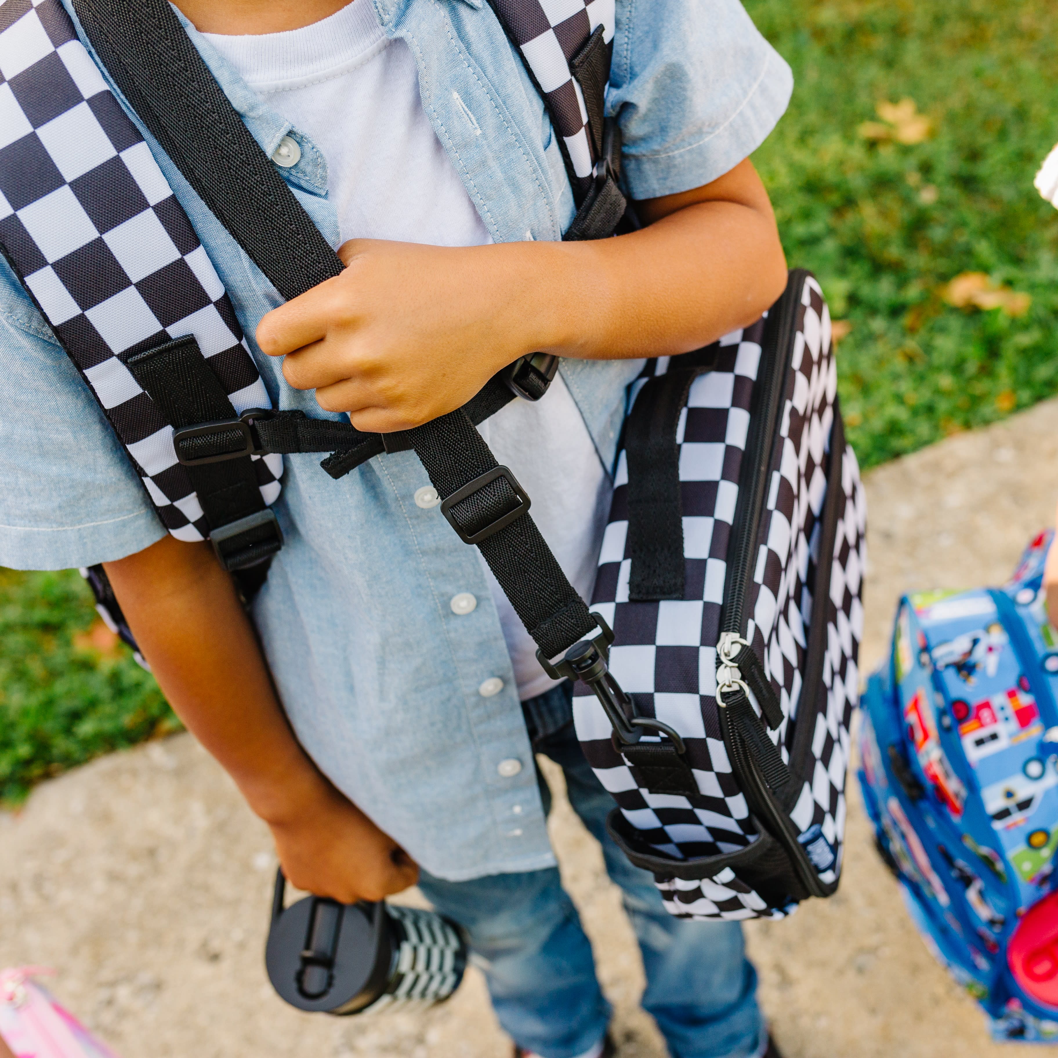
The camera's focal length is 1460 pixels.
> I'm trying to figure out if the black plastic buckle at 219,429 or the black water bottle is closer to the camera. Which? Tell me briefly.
The black plastic buckle is closest.
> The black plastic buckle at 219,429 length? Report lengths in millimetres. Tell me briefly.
34 mm, roughly.
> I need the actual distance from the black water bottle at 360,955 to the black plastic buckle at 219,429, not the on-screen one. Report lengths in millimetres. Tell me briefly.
Just about 274 mm.
